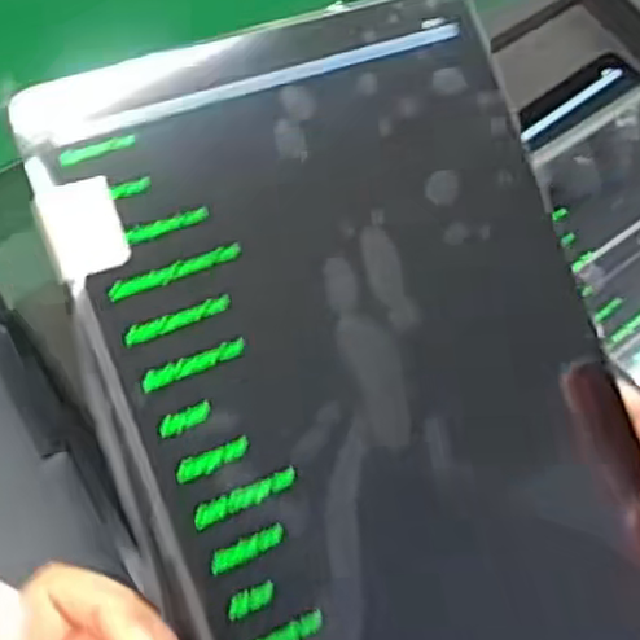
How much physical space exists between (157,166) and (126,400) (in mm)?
68

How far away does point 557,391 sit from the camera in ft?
1.070

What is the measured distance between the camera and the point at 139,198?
0.262 m

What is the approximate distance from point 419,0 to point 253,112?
0.076 metres

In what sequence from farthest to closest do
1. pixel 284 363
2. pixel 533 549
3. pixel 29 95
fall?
pixel 533 549
pixel 284 363
pixel 29 95

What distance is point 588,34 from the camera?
1.970ft

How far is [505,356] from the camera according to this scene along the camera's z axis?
0.316 metres

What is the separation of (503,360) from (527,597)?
0.073 m

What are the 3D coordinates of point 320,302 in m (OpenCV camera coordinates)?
(-0.001, -0.005, 0.285)

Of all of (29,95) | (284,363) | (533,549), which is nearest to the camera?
(29,95)

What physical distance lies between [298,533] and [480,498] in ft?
0.211

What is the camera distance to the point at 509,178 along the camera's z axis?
32.6 centimetres

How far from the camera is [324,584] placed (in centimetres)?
27.3

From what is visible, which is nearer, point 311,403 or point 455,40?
point 311,403

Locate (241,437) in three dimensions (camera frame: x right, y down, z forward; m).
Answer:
(-0.023, 0.033, 0.268)

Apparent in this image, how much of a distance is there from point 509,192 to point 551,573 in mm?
123

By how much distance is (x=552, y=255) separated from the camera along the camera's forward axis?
0.332m

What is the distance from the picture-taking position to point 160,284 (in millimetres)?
261

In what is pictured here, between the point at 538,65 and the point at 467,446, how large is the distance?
0.356m

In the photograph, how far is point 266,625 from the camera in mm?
263

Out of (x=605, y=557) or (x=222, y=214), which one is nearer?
(x=222, y=214)

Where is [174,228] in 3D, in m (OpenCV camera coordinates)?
(-0.042, -0.026, 0.265)

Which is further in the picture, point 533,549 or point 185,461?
point 533,549
